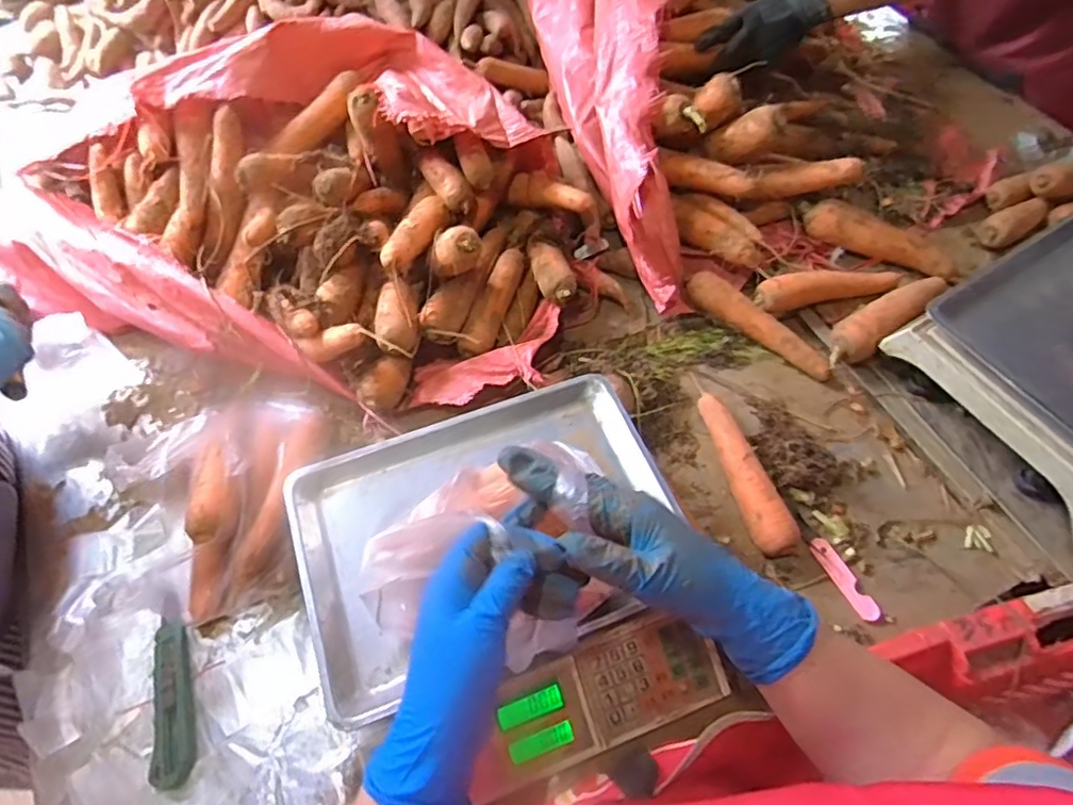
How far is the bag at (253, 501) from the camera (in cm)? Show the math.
Opposite edges: (296, 408), (196, 625)
Actual size: about 24.7 cm
Size in the image = sqrt((296 - 196)^2 + (625 - 408)^2) = 239 px
Focal length: about 640 px
Distance from the camera = focal length * actual size / size in the image = 640 * 24.7 / 239 = 66.1 cm
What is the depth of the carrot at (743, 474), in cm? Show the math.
Opposite edges: (699, 396), (787, 554)
Actual size: about 19.9 cm
Size in the image = sqrt((787 - 699)^2 + (554 - 396)^2) = 181 px
Distance from the camera = focal length * actual size / size in the image = 640 * 19.9 / 181 = 70.4 cm
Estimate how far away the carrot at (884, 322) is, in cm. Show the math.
Opposite edges: (829, 360), (946, 280)
Actual size: about 16.8 cm
Size in the image = sqrt((946 - 829)^2 + (360 - 280)^2) = 142 px
Distance from the camera = focal length * actual size / size in the image = 640 * 16.8 / 142 = 75.7 cm
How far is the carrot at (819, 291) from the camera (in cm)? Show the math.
Opposite edges: (756, 303), (901, 274)
Actual size: about 18.9 cm
Size in the image = sqrt((901 - 756)^2 + (303 - 274)^2) = 148 px
Distance from the camera = focal length * actual size / size in the image = 640 * 18.9 / 148 = 81.7 cm
